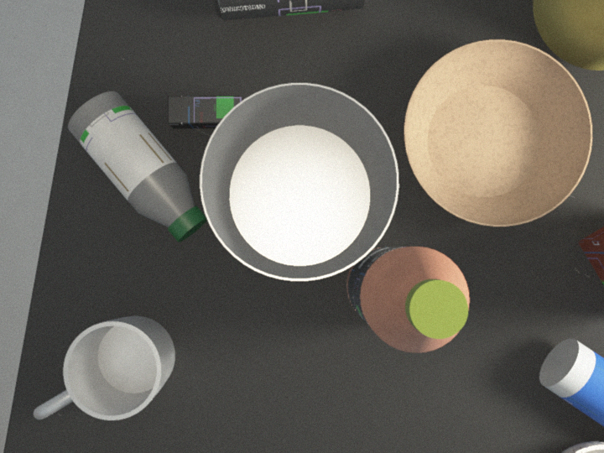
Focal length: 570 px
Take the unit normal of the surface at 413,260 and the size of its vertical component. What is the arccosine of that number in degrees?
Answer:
63 degrees
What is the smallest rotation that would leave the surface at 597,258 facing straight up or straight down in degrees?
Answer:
90 degrees
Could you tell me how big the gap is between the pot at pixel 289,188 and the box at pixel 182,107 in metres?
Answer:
0.012 metres
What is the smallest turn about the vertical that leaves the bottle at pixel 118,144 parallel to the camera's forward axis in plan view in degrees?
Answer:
42 degrees
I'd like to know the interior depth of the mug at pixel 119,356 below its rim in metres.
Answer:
0.055 metres
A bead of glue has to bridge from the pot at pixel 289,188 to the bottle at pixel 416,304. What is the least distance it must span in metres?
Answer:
0.006 metres
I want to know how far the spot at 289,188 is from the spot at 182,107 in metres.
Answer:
0.109 metres
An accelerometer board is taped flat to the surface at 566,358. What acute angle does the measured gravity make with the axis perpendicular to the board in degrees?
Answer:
90 degrees
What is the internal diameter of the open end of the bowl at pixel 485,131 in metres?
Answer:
0.143 metres
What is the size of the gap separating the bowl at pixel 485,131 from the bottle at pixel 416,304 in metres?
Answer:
0.041 metres
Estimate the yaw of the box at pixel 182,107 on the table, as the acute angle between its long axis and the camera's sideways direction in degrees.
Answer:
0 degrees
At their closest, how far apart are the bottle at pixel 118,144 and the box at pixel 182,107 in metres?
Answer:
0.015 metres
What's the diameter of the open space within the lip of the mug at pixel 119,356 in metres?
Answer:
0.066 metres
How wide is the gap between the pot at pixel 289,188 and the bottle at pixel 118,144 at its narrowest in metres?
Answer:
0.014 metres
